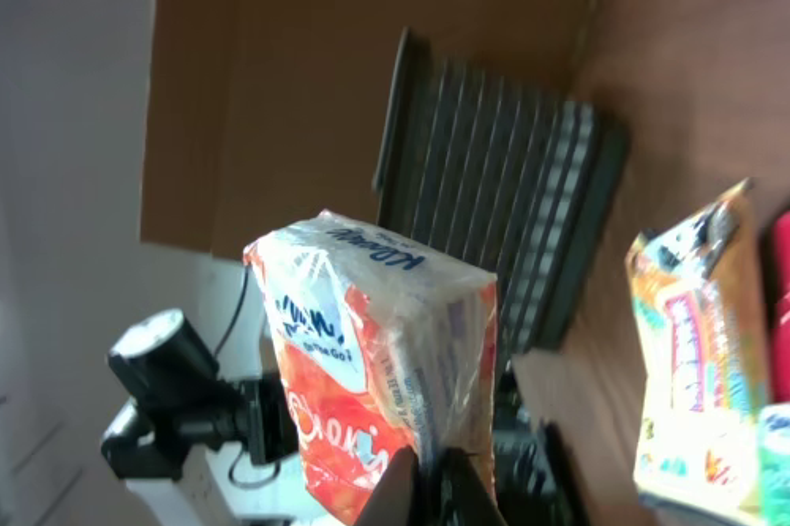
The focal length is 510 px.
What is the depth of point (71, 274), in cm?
241.9
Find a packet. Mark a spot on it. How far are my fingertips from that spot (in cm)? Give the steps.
Where the fingertips would meet: pixel (430, 471), depth: about 9.5 cm
Packet: pixel (694, 266), depth: about 33.6 cm
Forward = object depth - fingertip depth = 33.6 - 9.5 = 24.1 cm
Right of the fingertips: about 17.4 cm
Down from the fingertips: about -4.6 cm
Total distance = sqrt(forward^2 + right^2 + down^2) = sqrt(24.1^2 + 17.4^2 + (-4.6)^2) = 30.1 cm
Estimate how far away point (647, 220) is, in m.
0.516
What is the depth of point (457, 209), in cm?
63.1
